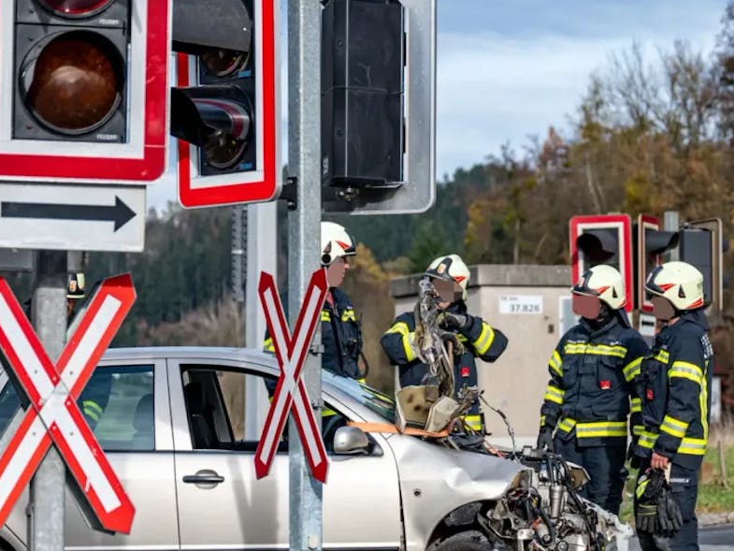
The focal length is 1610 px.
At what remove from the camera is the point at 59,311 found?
16.7 feet

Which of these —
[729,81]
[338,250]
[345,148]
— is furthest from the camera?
[729,81]

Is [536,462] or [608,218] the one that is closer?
[536,462]

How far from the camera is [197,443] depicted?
9403mm

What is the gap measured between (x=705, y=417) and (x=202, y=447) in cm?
302

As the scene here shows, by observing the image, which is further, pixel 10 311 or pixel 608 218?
pixel 608 218

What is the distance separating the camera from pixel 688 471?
954cm

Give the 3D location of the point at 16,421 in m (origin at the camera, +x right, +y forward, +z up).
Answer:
(-1.08, 5.04, -0.45)

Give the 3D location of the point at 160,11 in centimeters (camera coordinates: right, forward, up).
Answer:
(-64, 510, 82)

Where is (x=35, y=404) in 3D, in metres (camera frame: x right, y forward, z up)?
(-1.00, 4.92, -0.39)

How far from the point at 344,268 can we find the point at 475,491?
2.58m

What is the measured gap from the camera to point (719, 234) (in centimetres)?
1547

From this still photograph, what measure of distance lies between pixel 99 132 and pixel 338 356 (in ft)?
21.7

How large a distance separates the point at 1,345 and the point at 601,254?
10146 millimetres

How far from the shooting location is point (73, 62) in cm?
503

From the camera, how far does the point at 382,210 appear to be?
770 centimetres

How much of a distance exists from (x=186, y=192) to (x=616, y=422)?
430 centimetres

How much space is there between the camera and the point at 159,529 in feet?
30.0

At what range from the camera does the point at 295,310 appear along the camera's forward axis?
7.32 m

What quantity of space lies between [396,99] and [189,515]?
9.44 ft

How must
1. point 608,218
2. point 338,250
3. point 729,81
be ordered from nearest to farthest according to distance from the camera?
point 338,250
point 608,218
point 729,81

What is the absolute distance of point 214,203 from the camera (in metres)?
6.85

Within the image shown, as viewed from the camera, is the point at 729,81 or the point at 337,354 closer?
the point at 337,354
